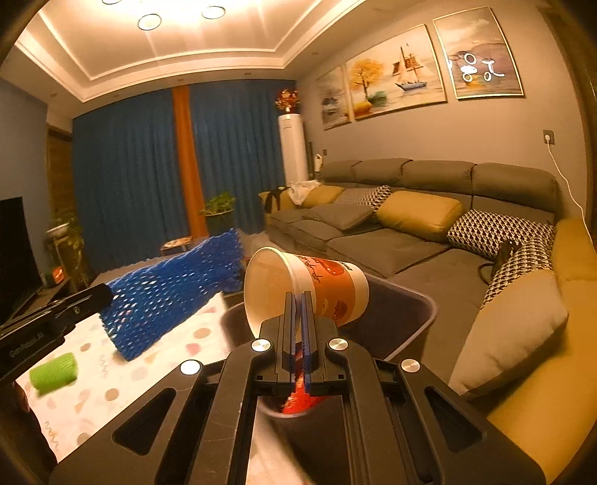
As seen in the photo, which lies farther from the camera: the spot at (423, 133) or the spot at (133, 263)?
spot at (133, 263)
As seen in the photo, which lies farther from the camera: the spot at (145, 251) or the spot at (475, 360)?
spot at (145, 251)
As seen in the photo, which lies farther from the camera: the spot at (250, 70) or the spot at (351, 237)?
spot at (250, 70)
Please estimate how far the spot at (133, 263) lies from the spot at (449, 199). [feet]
12.1
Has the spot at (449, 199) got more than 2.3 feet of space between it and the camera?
yes
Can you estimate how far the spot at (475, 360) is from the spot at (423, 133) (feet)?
6.2
